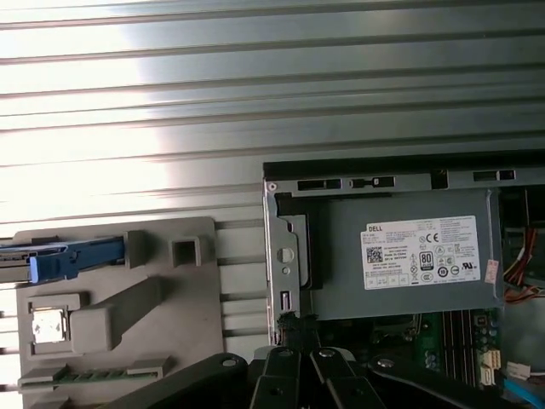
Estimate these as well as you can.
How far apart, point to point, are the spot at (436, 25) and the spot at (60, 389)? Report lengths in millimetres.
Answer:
581mm
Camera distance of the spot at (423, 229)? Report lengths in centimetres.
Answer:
21.9cm
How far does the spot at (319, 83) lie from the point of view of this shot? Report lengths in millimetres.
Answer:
379mm
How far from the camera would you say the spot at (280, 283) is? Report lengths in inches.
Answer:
7.9in
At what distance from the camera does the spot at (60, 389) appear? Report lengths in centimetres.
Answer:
35.6cm
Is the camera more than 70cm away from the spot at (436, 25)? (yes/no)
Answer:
no
